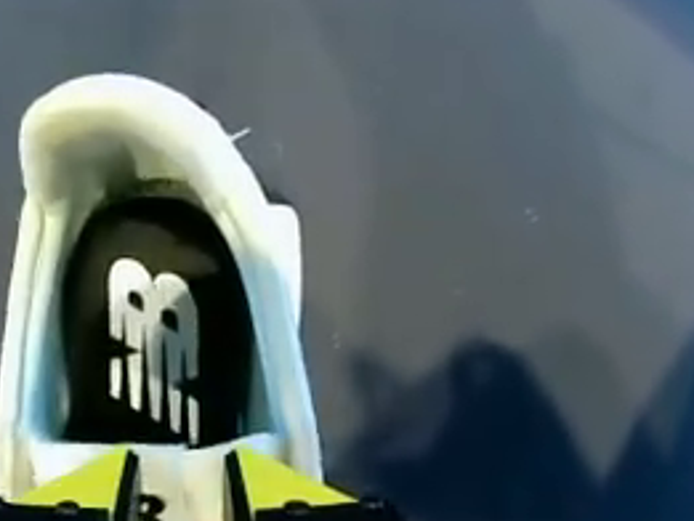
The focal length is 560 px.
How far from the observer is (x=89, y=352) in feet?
0.53

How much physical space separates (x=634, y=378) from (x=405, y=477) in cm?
12.1

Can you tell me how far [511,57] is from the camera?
0.27 metres

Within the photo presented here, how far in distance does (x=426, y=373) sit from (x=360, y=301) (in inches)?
1.59

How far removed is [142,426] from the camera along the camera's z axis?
165 millimetres

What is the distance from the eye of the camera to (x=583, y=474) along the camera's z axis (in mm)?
228

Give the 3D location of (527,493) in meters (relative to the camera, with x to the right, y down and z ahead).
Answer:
(0.084, 0.098, 0.222)

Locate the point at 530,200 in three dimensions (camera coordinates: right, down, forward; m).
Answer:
(0.086, -0.026, 0.249)

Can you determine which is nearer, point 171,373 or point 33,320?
point 33,320

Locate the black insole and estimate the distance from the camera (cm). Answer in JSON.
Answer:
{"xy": [155, 341], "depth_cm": 17.0}

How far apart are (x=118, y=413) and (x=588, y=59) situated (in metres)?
0.28

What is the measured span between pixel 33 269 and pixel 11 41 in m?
0.17

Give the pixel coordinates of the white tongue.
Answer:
(176, 517)

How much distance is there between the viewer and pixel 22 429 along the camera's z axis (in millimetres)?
112

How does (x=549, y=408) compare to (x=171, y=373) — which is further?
(x=549, y=408)

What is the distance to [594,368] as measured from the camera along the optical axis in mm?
239

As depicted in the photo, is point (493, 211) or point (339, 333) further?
point (493, 211)

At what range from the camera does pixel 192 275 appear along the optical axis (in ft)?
0.57

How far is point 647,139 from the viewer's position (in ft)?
0.89
